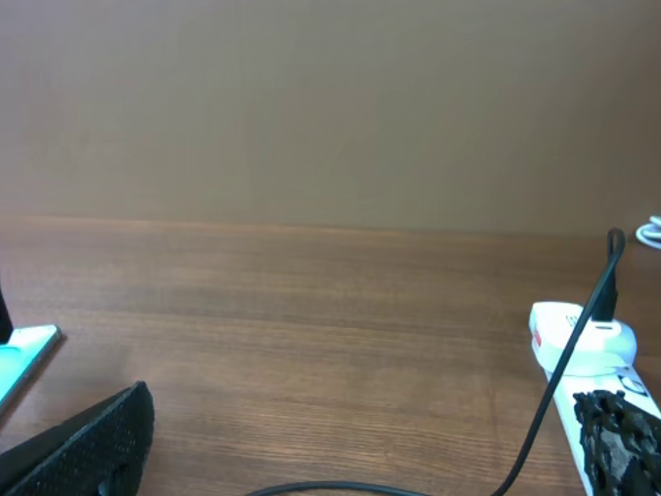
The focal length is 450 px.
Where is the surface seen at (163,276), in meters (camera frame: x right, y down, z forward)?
(-0.193, 0.033, 0.536)

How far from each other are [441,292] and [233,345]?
0.22 m

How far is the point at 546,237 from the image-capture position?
0.59 meters

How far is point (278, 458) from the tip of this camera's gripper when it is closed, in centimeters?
23.4

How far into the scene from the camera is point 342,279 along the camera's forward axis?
0.51 metres

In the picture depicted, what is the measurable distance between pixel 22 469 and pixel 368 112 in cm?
55.4

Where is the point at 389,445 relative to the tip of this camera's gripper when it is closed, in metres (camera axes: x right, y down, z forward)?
(0.033, 0.101, 0.209)

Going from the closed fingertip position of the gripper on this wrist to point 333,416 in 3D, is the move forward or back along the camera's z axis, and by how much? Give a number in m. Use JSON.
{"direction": "forward", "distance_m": 0.235}

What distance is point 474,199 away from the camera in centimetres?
59.9

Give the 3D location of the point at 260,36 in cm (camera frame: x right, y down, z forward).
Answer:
(-8.4, -26.0, 55.4)

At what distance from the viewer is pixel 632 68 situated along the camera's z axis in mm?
495

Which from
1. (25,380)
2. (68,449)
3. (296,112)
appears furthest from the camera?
(296,112)

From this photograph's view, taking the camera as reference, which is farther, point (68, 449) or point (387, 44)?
point (387, 44)

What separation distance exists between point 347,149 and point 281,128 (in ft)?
0.30

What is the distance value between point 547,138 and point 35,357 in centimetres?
59.5

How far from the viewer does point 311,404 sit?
0.34 m

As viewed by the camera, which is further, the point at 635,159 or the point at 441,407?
the point at 635,159

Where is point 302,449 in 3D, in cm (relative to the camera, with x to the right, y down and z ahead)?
(-1.8, 13.7, 30.4)

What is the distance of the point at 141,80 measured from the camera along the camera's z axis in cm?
60.5

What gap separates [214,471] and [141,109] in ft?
1.64

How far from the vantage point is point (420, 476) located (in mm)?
280

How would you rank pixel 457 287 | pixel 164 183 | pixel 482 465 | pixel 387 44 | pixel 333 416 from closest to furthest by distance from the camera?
pixel 482 465 < pixel 333 416 < pixel 457 287 < pixel 387 44 < pixel 164 183

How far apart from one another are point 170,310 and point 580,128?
52.7 centimetres

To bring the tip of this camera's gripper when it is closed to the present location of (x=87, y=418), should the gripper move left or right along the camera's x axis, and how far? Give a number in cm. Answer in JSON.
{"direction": "left", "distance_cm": 4.9}

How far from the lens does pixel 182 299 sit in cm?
48.7

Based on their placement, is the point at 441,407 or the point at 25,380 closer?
the point at 441,407

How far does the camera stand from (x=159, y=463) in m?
0.30
